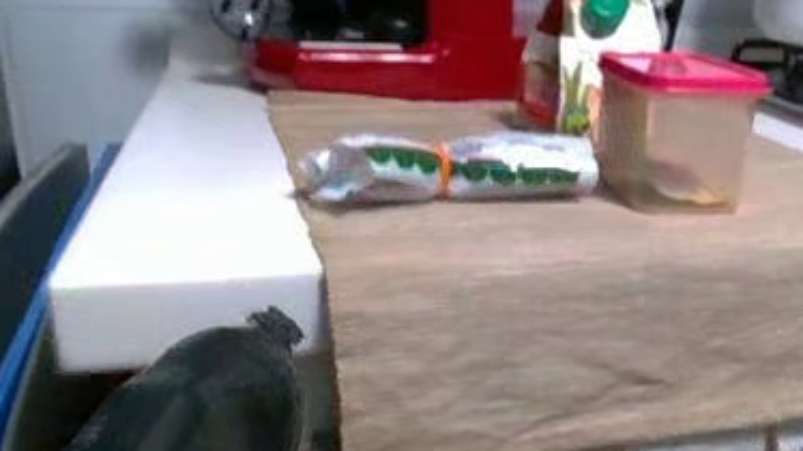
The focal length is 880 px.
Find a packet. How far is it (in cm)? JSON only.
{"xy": [505, 164], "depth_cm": 42.3}
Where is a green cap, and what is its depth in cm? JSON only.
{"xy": [604, 7], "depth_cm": 53.9}
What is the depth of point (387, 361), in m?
0.353
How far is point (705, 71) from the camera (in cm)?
42.0
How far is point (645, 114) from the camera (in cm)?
41.2
